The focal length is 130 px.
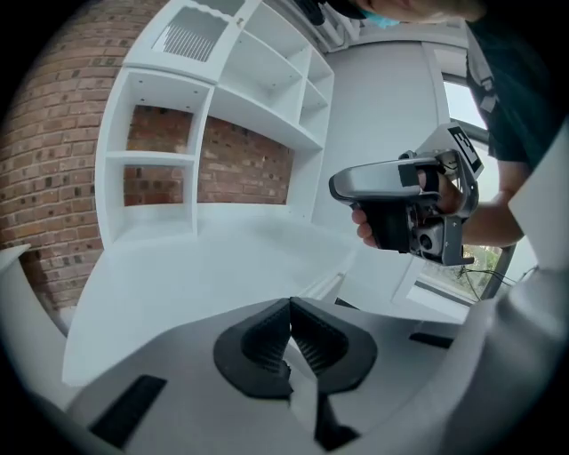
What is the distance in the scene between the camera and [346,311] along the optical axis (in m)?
0.075

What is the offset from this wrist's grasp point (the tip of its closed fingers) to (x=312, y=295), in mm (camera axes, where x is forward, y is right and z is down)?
(233, 63, 127)

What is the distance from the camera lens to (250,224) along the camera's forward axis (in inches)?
25.78

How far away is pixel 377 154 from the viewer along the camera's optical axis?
0.804 m

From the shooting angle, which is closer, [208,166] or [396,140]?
[208,166]

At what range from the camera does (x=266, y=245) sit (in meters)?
0.458

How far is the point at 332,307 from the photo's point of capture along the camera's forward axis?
0.082 m

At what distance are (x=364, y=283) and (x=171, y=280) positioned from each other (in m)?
1.189

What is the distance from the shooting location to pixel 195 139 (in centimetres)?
32.9

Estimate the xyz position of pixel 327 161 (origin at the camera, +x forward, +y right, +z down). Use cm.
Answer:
(105.7, 35.4, -59.3)

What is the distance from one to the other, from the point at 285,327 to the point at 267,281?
0.194 metres

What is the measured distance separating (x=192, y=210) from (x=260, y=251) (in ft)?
0.814

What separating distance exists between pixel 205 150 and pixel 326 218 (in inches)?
36.99

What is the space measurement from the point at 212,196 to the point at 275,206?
0.420 meters

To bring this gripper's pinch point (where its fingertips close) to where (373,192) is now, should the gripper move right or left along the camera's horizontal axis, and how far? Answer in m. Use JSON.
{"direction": "right", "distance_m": 0.066}

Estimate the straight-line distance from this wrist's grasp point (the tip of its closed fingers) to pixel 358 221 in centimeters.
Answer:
9.8

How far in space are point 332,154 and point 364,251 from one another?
84.4cm

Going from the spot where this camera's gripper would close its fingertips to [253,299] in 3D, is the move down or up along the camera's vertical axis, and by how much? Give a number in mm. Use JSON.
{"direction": "down", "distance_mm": 72}

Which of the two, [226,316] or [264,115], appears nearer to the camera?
[226,316]

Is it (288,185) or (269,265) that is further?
(288,185)

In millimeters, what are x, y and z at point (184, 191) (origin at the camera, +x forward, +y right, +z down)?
(478, -433, -163)

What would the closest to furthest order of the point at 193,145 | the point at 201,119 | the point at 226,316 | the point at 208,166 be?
1. the point at 226,316
2. the point at 201,119
3. the point at 193,145
4. the point at 208,166

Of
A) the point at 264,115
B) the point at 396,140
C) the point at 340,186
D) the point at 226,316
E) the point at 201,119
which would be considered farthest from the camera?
the point at 396,140

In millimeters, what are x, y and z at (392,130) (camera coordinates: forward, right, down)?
(694, 779, -735)

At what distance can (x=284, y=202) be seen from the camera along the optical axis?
1118mm

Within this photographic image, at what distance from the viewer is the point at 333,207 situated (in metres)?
1.006

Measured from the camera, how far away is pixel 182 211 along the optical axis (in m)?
0.510
